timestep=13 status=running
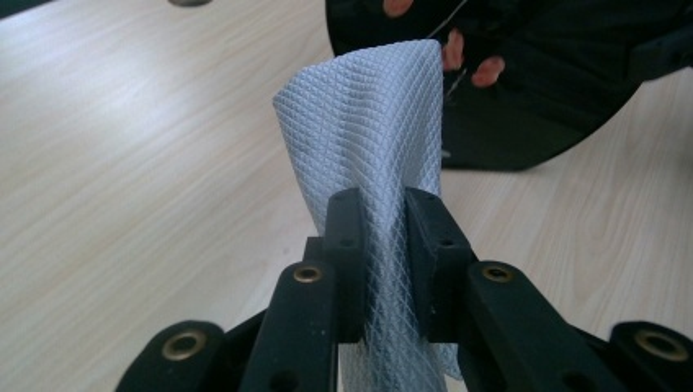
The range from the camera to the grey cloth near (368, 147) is 10.0 cm.
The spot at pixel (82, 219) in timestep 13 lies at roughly 22.1 cm from the camera.
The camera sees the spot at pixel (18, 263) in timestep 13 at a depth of 20.3 cm.
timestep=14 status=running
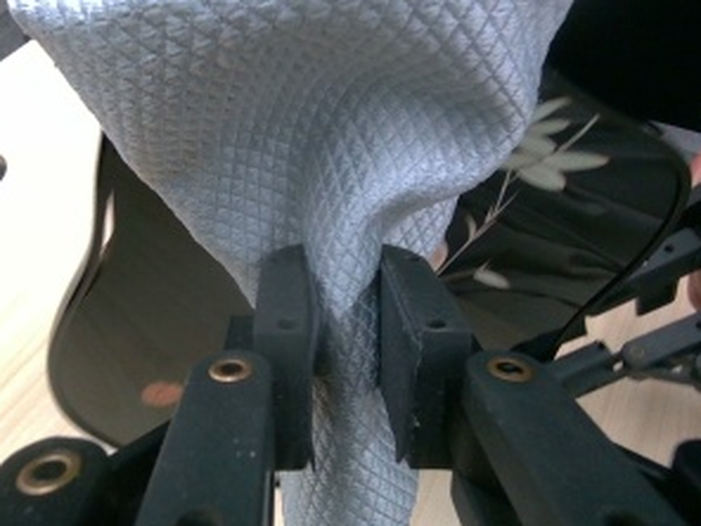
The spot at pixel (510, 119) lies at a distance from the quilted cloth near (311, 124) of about 3.4 cm.
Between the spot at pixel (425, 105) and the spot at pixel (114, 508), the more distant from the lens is the spot at pixel (425, 105).
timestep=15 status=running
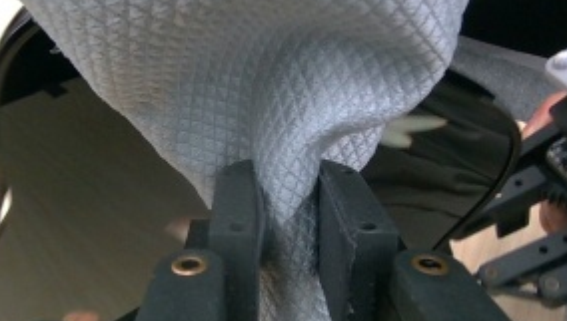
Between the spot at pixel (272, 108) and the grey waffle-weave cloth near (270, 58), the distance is 1.0 cm.
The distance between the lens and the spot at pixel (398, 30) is 8.3 cm.
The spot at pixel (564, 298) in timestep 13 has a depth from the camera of 21.4 cm.
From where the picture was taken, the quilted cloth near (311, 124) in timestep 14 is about 8.9 cm away.
